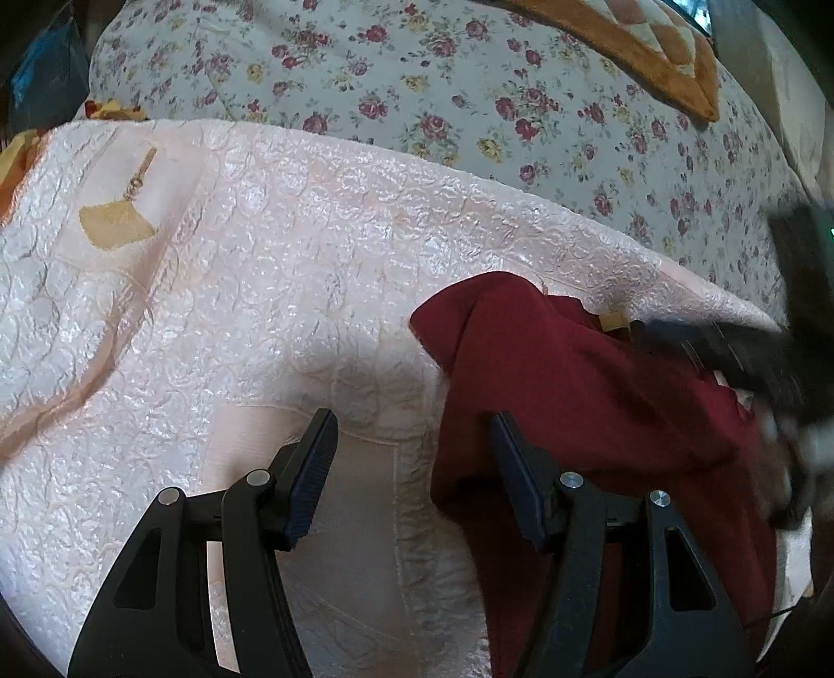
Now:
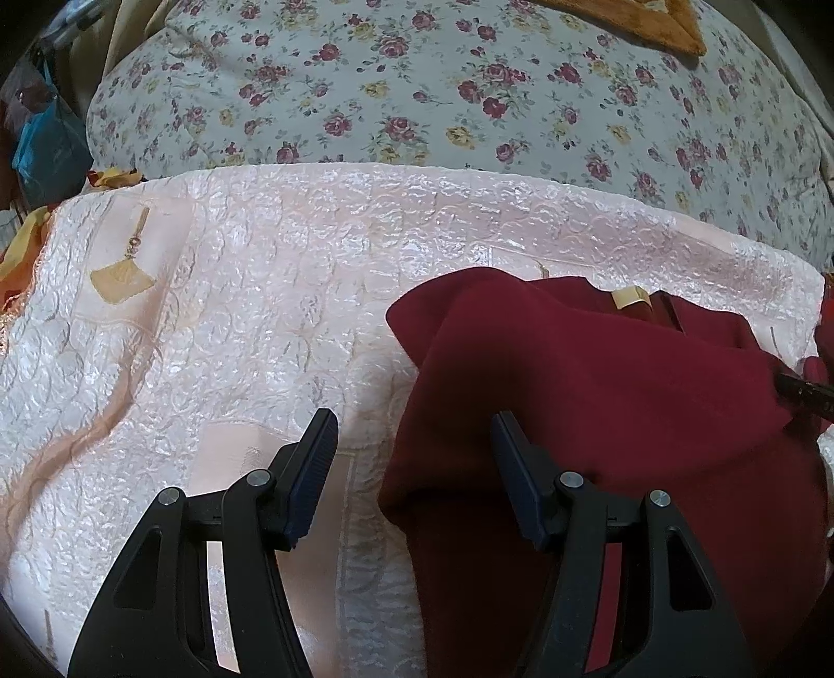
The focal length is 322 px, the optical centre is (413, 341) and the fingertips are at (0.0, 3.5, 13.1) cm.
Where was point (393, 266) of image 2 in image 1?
[413, 259]
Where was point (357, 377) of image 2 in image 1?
[388, 367]
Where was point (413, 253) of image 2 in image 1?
[432, 251]
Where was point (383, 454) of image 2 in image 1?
[426, 446]
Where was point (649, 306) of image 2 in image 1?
[630, 333]
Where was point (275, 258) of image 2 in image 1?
[292, 229]
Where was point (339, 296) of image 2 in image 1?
[360, 280]
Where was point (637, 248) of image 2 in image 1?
[625, 280]
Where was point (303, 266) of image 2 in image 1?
[323, 243]
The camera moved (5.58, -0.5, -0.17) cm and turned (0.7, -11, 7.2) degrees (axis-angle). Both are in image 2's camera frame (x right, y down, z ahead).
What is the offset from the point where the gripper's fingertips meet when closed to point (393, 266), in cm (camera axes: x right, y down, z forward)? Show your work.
Match in image 1: (413, 259)
Lens distortion: small
Corrected for the turn = (413, 259) rotated by (-0.7, 11, -7.2) degrees = (465, 259)
Disparity in x = 465 - 393 = 72 px
Pixels from centre = 465 - 413 = 52 px
Depth = (focal length · move right - pixels from centre · move ahead) / disparity = (322 · 5.58 - 52 · (-0.17)) / 72 = (1796.76 - (-8.84)) / 72 = 1805.6 / 72 = 25.1 cm
Right of the camera ≈ -1.5 cm
Down from the camera ≈ -6.0 cm
From the fingertips = (right, down, depth) - fingertips = (-1.5, -6.0, 25.1) - (0.0, 3.5, 13.1) = (-1.5, -9.5, 12.0) cm
Would closing now pinch that exact spot? no
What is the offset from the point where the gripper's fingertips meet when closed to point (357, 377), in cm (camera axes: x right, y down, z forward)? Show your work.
Match in image 1: (388, 367)
Lens distortion: small
Corrected for the turn = (388, 367) rotated by (-0.7, 11, -7.2) degrees = (454, 370)
Disparity in x = 454 - 357 = 97 px
Pixels from centre = 454 - 413 = 41 px
Depth = (focal length · move right - pixels from centre · move ahead) / disparity = (322 · 5.58 - 41 · (-0.17)) / 97 = (1796.76 - (-6.97)) / 97 = 1803.73 / 97 = 18.6 cm
Right of the camera = (x - centre x) · depth / focal length = (357 - 413) · 18.6 / 322 = -3.2 cm
Down from the camera = (y - centre y) · depth / focal length = (377 - 341) · 18.6 / 322 = 2.1 cm
From the fingertips = (right, down, depth) - fingertips = (-3.2, 2.1, 18.6) - (0.0, 3.5, 13.1) = (-3.2, -1.4, 5.5) cm
Would closing now pinch that exact spot? no
